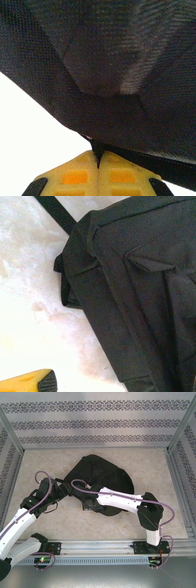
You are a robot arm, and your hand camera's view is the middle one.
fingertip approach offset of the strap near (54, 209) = 23.4 centimetres
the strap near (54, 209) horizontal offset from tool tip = Left: 10.0 centimetres
